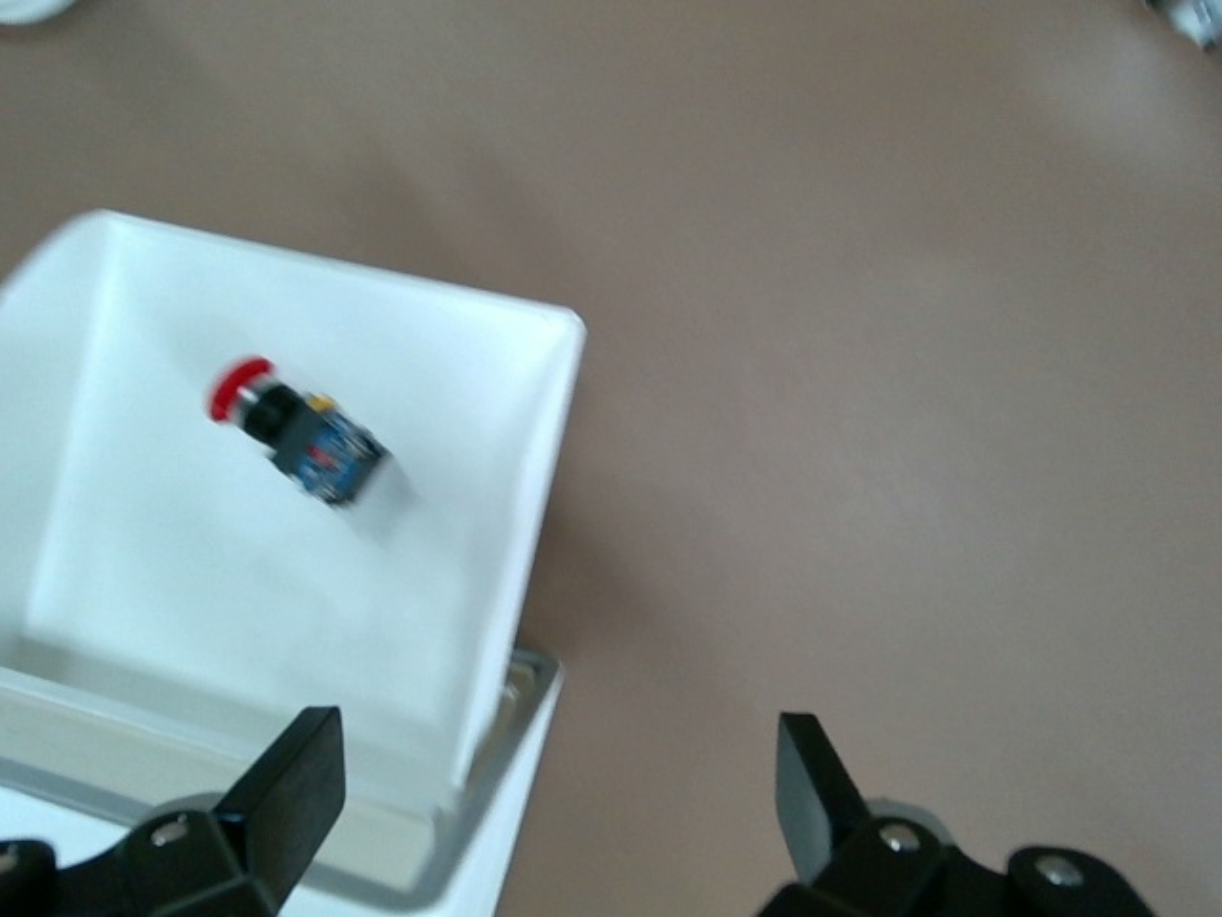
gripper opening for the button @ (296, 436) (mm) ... 38
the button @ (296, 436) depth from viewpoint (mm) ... 343
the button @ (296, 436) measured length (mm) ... 82
